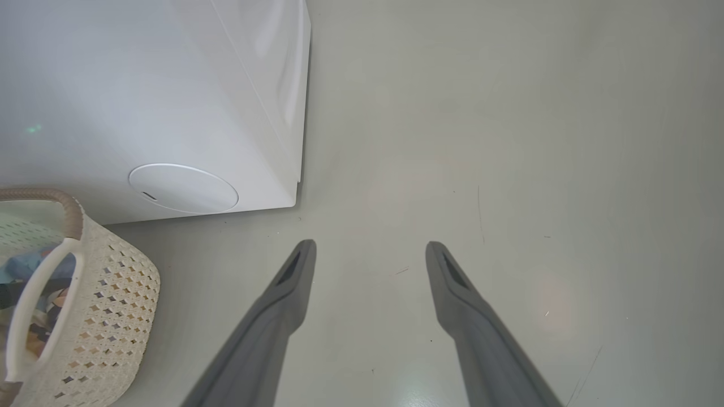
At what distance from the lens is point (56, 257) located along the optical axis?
20.2 cm

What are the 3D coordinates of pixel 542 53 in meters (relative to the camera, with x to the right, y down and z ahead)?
(0.301, -0.245, 0.456)

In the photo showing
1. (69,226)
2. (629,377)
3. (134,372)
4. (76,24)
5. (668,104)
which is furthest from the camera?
(668,104)

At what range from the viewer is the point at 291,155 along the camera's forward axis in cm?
33.7

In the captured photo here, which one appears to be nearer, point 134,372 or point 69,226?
point 69,226

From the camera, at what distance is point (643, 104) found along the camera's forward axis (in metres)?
0.39

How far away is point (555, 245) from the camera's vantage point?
0.31 meters

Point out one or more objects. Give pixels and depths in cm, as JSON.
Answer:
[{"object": "washing machine", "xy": [141, 85], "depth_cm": 17.9}]

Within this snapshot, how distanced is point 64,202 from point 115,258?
2.61 inches

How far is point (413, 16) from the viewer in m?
0.54

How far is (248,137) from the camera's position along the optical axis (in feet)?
0.76

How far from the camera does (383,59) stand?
48.5cm

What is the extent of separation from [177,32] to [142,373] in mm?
344

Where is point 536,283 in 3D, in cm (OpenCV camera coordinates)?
(18.5, 8.8, 29.4)

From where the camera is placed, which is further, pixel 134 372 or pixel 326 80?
pixel 326 80

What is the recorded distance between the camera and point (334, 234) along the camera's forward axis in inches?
13.50

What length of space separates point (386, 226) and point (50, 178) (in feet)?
1.16

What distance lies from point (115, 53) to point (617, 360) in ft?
1.53
